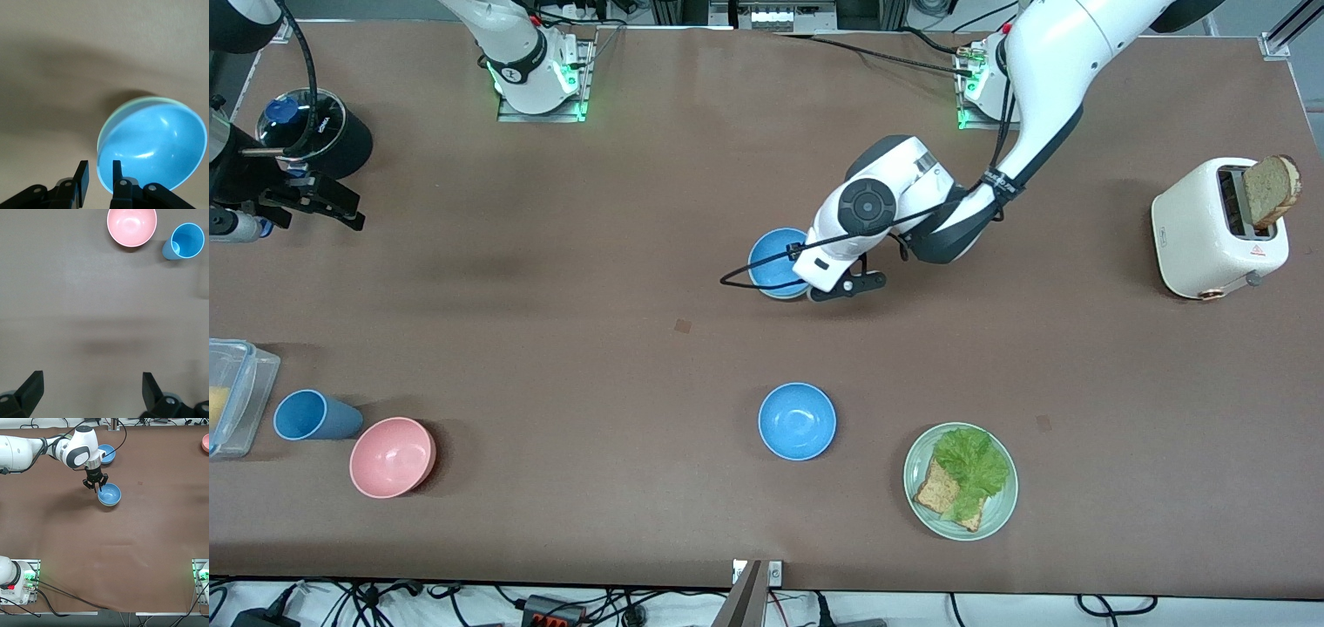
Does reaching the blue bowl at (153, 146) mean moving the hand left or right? right
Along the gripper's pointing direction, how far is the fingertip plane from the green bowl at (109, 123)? 4.8 cm
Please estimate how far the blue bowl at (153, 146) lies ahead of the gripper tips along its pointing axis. 8.8 cm
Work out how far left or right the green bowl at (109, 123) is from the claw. right by 0.8 cm
